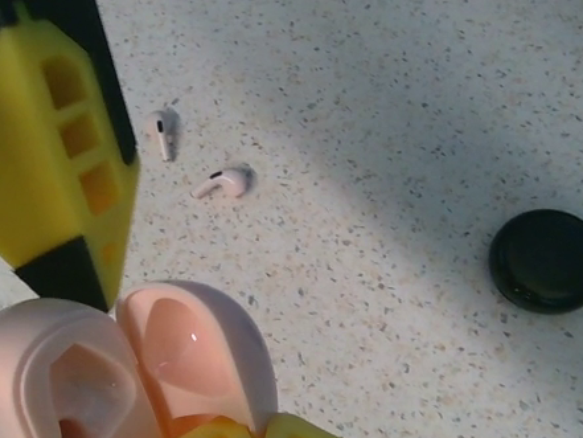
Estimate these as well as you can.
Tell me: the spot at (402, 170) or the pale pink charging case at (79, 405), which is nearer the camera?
pale pink charging case at (79, 405)
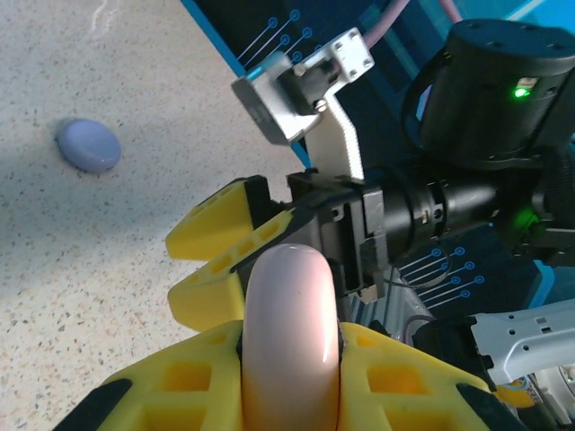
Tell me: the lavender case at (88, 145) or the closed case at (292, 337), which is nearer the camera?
closed case
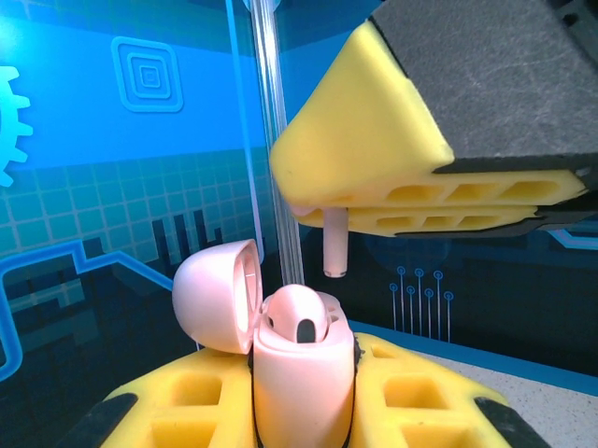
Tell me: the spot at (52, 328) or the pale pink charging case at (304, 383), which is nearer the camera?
pale pink charging case at (304, 383)
